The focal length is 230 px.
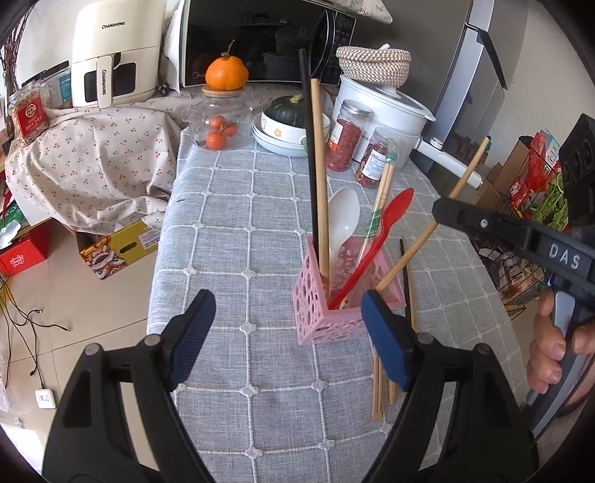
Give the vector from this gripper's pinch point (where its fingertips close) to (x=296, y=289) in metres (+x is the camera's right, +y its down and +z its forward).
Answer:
(0.011, 0.027, 0.116)

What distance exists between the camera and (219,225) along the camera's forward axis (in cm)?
30.9

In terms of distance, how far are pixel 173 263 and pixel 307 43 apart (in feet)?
1.902

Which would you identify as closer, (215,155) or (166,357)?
(166,357)

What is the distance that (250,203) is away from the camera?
1.140ft

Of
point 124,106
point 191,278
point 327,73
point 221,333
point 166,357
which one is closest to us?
point 166,357

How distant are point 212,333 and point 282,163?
0.335 meters

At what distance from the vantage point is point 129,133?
0.366 metres

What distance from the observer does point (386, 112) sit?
37.2cm

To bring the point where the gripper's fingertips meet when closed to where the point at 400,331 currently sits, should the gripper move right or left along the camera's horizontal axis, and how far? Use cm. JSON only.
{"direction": "right", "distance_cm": 4.5}

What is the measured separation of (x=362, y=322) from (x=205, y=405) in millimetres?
171

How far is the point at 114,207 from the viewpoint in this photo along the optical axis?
1.450 ft

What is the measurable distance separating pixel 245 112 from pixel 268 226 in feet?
0.961

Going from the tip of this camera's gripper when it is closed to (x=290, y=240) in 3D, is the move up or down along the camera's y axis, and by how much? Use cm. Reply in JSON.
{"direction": "up", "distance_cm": 2.6}

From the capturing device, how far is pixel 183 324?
0.260ft

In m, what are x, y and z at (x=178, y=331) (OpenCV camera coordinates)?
(-0.041, 0.037, 0.074)

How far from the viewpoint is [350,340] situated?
0.237 metres

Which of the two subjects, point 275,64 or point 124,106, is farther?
point 275,64

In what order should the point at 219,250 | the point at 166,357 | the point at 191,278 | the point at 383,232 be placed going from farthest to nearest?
1. the point at 219,250
2. the point at 191,278
3. the point at 383,232
4. the point at 166,357

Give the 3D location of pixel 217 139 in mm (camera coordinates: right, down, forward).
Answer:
(-139, -188, 415)

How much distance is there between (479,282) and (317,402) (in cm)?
38.2

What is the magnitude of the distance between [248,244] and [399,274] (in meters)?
0.226

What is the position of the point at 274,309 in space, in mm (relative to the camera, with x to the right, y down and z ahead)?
(-14, 86, 249)

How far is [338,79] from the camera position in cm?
54.4

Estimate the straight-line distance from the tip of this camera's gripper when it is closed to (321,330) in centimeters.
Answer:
8.5

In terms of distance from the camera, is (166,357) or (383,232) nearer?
(166,357)

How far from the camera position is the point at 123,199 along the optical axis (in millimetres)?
457
